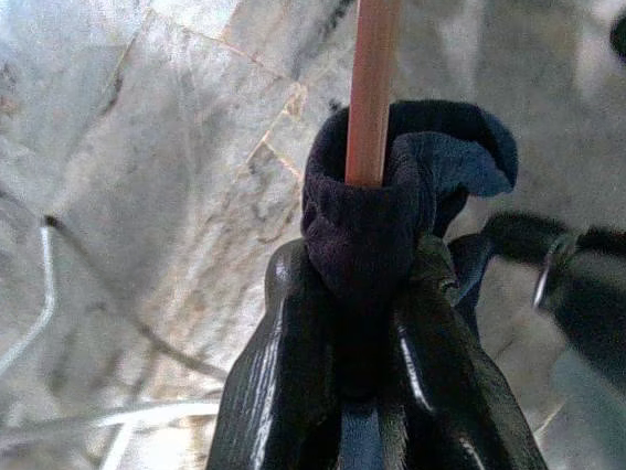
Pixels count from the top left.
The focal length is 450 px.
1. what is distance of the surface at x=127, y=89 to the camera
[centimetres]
83.7
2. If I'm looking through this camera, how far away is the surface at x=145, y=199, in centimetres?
85.2
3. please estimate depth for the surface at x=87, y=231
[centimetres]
90.6
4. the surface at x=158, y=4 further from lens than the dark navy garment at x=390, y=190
yep
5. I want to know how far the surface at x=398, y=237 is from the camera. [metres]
0.070
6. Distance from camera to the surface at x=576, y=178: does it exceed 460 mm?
yep
